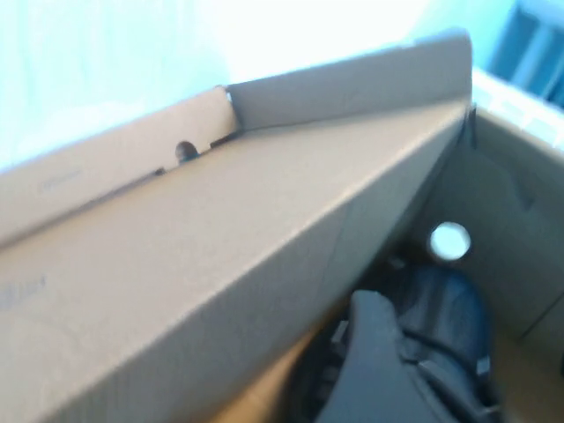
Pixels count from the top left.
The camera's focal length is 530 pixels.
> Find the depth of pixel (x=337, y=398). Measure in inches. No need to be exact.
3 inches
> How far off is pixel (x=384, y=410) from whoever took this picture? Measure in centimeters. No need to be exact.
6 centimeters
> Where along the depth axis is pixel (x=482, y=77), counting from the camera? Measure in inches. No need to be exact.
26 inches
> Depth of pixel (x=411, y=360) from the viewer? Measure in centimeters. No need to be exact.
8 centimeters
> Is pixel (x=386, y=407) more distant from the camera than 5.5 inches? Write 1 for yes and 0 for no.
0
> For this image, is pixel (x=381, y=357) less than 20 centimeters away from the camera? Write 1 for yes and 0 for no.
1
